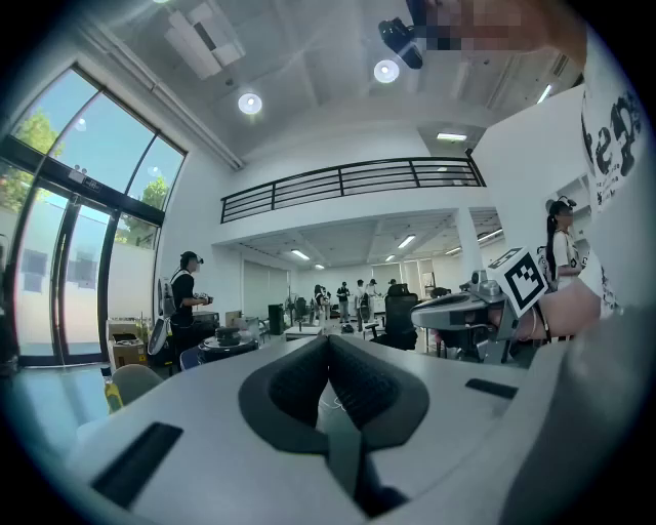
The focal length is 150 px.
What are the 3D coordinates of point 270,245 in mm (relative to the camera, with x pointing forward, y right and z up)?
(4882, -1854, 514)

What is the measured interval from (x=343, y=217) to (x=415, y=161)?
7.364ft

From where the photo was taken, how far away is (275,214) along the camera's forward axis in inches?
134.41

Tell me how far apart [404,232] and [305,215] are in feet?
9.581

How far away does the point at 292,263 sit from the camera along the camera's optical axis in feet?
24.342

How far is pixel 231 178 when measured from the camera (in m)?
4.173

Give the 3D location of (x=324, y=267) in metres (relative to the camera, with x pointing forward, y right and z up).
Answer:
(7.499, -0.124, -0.283)

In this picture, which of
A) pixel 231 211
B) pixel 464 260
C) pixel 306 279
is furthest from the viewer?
pixel 306 279

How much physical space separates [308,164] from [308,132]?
1.120 m

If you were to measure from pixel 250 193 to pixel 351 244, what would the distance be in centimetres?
346.1

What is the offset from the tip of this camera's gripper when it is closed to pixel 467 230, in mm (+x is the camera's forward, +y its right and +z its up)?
(2426, 2908, 698)

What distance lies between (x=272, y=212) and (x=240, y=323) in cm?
310.9

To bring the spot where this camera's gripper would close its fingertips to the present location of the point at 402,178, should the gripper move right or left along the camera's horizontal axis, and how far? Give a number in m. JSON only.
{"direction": "right", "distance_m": 1.677}

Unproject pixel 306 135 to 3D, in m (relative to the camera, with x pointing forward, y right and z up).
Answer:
(3.666, -0.562, 3.543)

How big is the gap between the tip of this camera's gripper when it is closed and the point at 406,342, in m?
2.778

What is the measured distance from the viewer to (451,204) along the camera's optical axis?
2661 mm

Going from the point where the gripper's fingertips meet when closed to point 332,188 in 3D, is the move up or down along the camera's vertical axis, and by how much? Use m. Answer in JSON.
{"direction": "up", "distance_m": 1.730}

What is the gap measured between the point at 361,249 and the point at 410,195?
10.129 feet

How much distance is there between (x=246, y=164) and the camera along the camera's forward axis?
412.2 cm

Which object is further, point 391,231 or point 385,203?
point 391,231

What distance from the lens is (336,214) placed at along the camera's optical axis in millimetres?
3120

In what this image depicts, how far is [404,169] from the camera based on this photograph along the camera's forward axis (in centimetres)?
304.0

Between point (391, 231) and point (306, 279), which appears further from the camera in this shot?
point (306, 279)

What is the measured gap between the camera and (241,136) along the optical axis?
143.45 inches

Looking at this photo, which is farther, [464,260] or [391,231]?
[391,231]

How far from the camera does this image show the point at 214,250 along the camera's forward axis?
12.222 ft

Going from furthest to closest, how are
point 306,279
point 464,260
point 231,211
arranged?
point 306,279 > point 231,211 > point 464,260
